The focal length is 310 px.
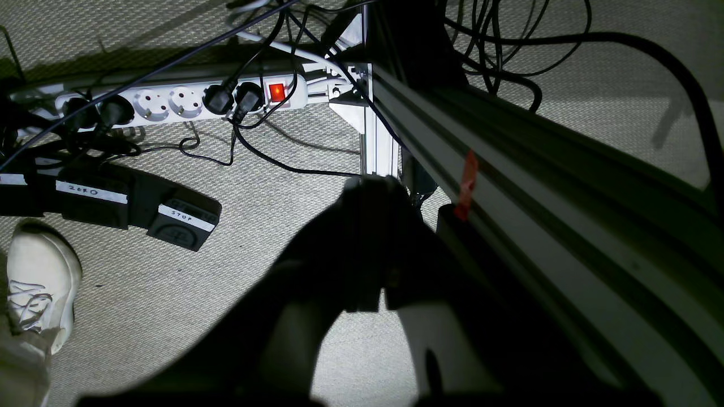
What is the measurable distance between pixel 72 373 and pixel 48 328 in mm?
308

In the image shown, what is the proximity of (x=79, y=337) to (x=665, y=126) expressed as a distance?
154.9 cm

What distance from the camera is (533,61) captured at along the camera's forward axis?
63.6 cm

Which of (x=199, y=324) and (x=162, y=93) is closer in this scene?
(x=162, y=93)

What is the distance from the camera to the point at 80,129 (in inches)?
18.40

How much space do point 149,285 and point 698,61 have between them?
139.7 centimetres

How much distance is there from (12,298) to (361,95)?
74.5cm

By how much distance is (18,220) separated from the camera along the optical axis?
55.6 centimetres

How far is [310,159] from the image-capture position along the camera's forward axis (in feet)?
2.02

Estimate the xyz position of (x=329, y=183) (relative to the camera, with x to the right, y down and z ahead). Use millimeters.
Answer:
(-82, -50, 652)

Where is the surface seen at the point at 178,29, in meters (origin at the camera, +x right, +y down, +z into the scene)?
(-0.300, -0.281, 0.481)

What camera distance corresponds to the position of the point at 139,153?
1.799 ft

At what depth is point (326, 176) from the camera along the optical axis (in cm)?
64.0

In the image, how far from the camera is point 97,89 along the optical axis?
0.45 m

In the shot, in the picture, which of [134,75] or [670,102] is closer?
[134,75]

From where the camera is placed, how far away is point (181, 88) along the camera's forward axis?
0.46 meters

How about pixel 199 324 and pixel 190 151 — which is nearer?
pixel 190 151

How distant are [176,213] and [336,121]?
351 mm

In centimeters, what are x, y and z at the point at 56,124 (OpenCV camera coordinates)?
(-45.9, -12.1, 44.5)

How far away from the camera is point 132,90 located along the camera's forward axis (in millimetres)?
450

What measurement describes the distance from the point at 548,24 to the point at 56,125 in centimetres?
88.1
